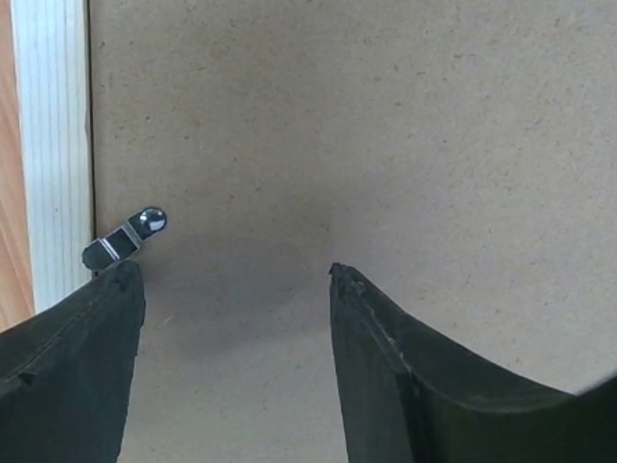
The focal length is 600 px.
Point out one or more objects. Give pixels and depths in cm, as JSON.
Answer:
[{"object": "small metal clip", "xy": [125, 239], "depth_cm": 14.9}, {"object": "board", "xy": [480, 70], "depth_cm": 15.2}]

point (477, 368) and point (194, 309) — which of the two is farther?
point (194, 309)

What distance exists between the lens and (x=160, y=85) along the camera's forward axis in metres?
0.141

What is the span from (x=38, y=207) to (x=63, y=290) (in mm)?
24

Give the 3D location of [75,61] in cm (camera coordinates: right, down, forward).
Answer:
(-5.4, -4.0, 13.3)

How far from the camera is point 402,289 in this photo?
0.177 meters

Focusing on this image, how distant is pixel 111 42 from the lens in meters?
0.134

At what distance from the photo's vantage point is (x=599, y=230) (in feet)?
0.583

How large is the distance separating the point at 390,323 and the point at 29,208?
97mm

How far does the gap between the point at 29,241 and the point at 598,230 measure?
15.8cm

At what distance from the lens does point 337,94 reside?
15.0 cm

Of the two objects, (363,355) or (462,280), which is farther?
(462,280)

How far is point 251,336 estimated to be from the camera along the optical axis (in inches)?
6.88

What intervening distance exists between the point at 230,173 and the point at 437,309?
2.95 inches

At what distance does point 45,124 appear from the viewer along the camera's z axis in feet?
0.451

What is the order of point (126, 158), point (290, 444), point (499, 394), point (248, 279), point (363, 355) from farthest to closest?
point (290, 444), point (248, 279), point (126, 158), point (363, 355), point (499, 394)

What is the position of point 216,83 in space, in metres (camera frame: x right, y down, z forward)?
(-0.023, -0.036, 0.144)

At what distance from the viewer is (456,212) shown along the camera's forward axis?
16.8cm
